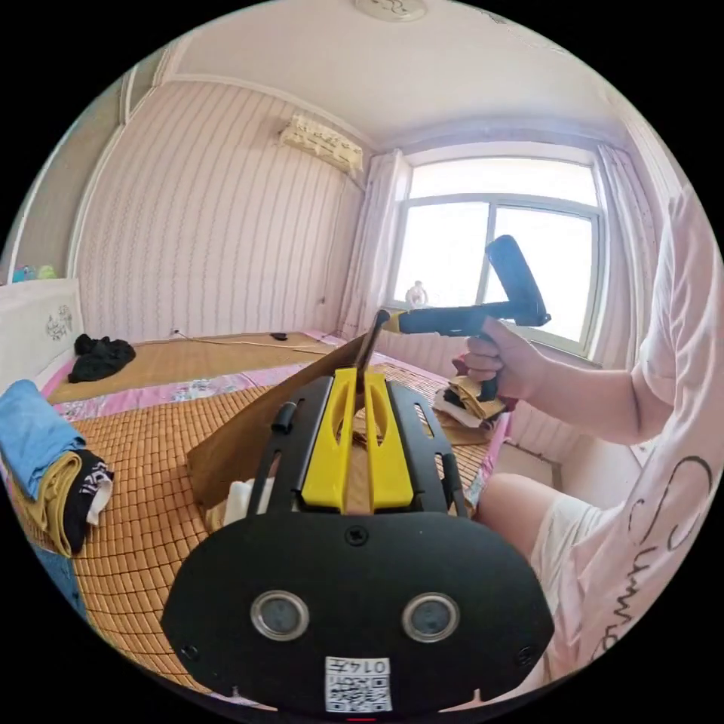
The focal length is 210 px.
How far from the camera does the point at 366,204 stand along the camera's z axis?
2373 mm

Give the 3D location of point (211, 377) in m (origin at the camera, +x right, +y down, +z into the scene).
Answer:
(-0.859, 0.043, 1.004)

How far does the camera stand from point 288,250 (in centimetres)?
199.0

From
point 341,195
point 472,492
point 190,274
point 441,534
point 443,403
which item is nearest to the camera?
point 441,534

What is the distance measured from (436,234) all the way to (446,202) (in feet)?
1.600

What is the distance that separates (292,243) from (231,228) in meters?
0.682

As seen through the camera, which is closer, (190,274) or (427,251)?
(190,274)

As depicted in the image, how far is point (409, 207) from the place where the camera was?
2.409 meters

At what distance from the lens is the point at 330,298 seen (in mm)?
2644

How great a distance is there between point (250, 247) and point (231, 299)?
542 mm

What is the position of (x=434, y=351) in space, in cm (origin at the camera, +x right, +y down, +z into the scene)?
(70.2, -19.2, 211.4)

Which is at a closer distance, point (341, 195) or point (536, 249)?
point (536, 249)

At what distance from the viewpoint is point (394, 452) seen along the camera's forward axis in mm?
75

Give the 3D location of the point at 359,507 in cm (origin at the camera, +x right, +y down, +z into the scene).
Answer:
(-1.6, 34.2, 46.7)

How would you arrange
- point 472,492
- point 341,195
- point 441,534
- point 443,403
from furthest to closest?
point 341,195
point 443,403
point 472,492
point 441,534

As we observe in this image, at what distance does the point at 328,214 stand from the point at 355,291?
3.394 feet

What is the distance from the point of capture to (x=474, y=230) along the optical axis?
193.5 centimetres

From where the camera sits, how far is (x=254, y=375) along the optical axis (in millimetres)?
1125

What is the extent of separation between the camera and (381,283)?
2534 millimetres

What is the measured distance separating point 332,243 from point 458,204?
5.429 feet

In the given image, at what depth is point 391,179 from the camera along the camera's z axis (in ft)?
6.878

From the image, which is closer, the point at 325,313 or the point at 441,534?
the point at 441,534

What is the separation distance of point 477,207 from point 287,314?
8.441 ft
